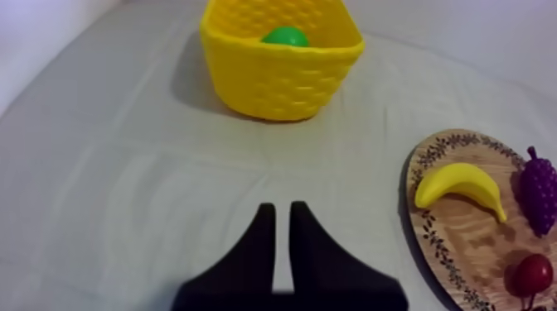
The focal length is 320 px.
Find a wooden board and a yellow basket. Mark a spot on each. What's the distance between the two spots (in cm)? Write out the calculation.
Wooden board: at (472, 246), depth ≈ 31.5 cm
Yellow basket: at (277, 80), depth ≈ 34.9 cm
Offset across the image ≈ 29.8 cm
Depth offset = 34.9 − 31.5 = 3.4 cm
Distance = √(offset across the image² + depth offset²) = √(29.8² + 3.4²) = 30.0 cm
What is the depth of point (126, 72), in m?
0.461
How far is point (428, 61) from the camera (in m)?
0.622
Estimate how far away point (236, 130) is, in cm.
41.0
